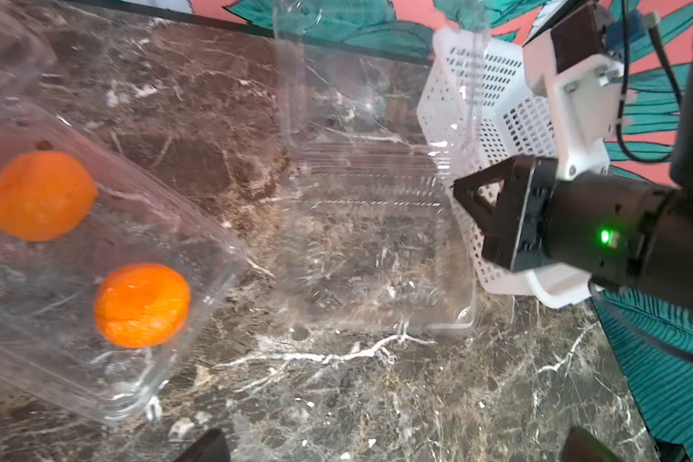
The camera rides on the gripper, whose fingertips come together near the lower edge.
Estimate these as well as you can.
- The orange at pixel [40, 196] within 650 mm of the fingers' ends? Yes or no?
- Yes
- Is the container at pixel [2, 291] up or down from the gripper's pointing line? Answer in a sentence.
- For pointing at the container at pixel [2, 291], the required vertical shift in the gripper's own frame is down.
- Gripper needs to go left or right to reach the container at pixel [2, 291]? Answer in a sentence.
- To reach the container at pixel [2, 291], the hand has to go left.
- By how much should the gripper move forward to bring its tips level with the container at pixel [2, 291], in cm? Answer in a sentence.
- The approach-axis offset between the TCP and the container at pixel [2, 291] is 13.5 cm.
